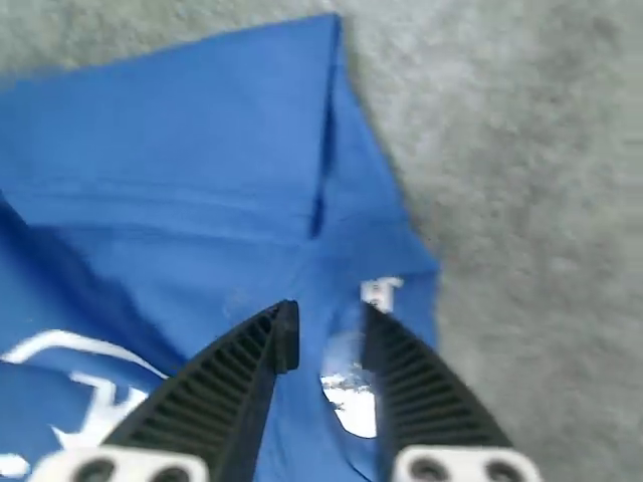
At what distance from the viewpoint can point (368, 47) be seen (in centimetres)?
16.0

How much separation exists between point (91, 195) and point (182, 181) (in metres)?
0.030

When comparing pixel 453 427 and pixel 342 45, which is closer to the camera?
pixel 453 427

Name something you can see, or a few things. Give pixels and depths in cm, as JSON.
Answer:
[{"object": "white label", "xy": [377, 293], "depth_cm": 15.5}]

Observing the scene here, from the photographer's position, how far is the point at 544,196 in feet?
0.545

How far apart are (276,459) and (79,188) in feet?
0.374

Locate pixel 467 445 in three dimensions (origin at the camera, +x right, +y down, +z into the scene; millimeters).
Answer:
(24, 35, 79)

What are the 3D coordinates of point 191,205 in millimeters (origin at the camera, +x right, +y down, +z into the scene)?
(-47, -12, 151)

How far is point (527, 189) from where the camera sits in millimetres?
166

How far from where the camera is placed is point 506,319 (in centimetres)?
16.9

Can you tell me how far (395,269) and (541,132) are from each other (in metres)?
0.073

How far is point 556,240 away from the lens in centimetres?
16.7

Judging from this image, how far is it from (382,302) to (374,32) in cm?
9.5

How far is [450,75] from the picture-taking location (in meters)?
0.162

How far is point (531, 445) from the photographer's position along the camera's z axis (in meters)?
0.173

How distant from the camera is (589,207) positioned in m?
0.167
